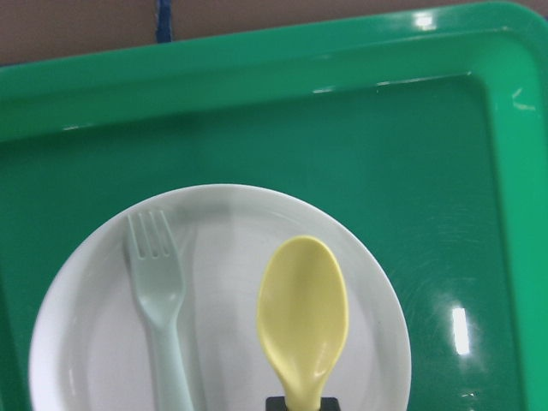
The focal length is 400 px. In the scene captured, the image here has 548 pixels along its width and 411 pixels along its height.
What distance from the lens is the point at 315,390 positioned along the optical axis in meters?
0.139

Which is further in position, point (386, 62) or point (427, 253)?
point (427, 253)

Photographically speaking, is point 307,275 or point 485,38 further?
point 485,38

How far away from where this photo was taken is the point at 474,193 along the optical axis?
220 mm

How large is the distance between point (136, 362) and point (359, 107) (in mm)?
178

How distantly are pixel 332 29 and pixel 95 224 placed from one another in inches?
5.98

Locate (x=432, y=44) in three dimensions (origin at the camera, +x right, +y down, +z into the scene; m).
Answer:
(0.075, -0.078, 0.189)

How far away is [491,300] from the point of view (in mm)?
221

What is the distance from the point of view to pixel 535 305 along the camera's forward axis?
8.42 inches

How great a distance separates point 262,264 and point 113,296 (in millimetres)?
78

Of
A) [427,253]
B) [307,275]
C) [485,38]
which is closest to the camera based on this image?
[307,275]

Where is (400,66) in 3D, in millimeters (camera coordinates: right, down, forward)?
(64, -72, 204)

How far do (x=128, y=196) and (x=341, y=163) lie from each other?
11.4 centimetres

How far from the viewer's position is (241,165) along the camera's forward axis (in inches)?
8.34

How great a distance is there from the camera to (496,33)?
189 mm

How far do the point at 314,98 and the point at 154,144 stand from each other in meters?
0.088

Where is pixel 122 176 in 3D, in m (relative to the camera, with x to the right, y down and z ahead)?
(-0.079, -0.016, 0.208)

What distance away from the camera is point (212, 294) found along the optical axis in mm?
208

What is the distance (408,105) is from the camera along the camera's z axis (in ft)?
0.711

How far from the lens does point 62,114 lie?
0.193 m

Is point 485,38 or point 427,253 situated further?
point 427,253

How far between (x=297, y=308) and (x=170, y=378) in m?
0.093

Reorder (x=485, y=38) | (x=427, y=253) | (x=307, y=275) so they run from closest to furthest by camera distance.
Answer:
(x=307, y=275) < (x=485, y=38) < (x=427, y=253)
